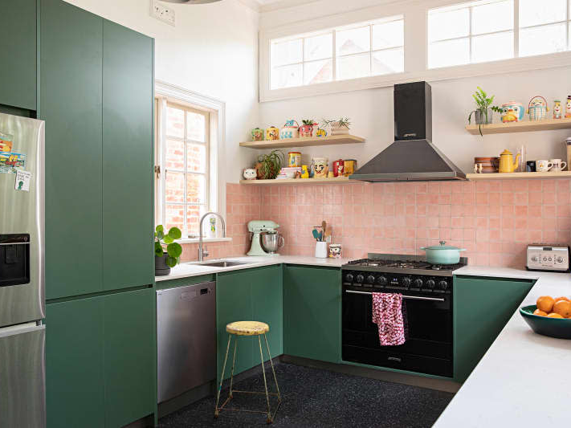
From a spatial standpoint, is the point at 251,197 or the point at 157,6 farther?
the point at 251,197

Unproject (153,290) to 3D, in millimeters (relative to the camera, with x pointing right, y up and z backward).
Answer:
(-777, -450, -2961)

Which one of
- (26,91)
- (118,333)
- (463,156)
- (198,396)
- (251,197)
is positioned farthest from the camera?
(251,197)

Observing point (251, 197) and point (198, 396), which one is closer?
point (198, 396)

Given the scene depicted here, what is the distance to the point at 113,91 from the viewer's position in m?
2.72

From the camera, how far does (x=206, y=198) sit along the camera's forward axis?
177 inches

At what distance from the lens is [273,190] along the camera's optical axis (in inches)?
196

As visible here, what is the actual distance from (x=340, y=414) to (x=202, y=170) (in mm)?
2348

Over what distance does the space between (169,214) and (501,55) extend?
297cm

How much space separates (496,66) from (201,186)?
2.63 m

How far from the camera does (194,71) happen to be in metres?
4.16

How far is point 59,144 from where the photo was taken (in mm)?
2432

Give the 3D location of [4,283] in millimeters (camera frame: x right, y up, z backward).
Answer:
(-1208, -300, -2163)

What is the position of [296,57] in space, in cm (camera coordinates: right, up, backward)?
(11, 155, -495)

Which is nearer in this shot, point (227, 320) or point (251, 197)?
point (227, 320)

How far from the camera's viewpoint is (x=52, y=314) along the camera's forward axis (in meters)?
2.39

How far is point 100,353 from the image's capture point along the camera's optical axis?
264cm

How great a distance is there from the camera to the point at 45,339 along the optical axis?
7.64ft

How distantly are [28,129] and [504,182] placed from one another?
3338 millimetres

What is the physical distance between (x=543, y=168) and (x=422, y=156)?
0.85m

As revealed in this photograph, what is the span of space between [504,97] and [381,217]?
1.39m

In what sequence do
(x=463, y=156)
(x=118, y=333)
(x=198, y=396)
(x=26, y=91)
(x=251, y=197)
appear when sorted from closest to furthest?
(x=26, y=91), (x=118, y=333), (x=198, y=396), (x=463, y=156), (x=251, y=197)

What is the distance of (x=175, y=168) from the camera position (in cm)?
411
